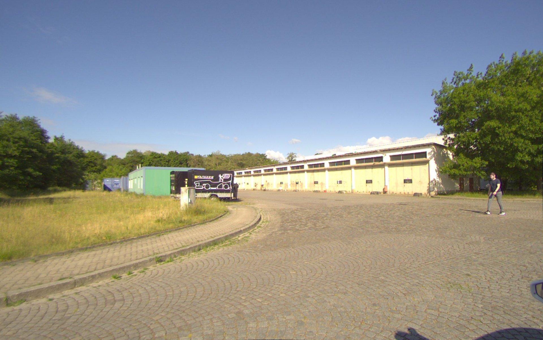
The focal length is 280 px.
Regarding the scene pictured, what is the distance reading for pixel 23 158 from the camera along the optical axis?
124 ft

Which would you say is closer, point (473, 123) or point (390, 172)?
point (473, 123)

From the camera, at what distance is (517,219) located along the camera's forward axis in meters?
10.5

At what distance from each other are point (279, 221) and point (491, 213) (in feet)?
32.0

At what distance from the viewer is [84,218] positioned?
29.3ft

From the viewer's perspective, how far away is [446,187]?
32.3m

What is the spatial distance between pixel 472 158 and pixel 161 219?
28052 millimetres

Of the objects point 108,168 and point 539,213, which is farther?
point 108,168

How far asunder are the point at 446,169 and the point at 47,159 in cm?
6367

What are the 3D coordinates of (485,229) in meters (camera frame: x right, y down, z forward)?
(6.49, 1.70, 8.53)

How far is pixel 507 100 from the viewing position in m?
23.8

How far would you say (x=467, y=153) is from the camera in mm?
27858

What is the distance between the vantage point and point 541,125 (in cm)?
2249

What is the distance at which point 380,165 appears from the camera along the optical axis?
37.1 metres

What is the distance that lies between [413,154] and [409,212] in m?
22.8

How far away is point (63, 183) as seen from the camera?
77124 mm

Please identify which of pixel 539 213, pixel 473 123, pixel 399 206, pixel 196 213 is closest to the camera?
pixel 196 213

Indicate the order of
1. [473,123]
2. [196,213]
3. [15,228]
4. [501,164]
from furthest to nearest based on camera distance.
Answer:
[473,123] > [501,164] > [196,213] > [15,228]

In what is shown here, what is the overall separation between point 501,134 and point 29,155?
55.7 m

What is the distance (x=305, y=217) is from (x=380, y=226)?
3.54 meters

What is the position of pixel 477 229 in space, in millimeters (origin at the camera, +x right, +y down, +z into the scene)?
(6243, 1699, 8525)

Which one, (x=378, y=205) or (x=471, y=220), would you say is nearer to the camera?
(x=471, y=220)

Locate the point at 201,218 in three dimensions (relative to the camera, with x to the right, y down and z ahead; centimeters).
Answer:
(-263, 162, 1016)
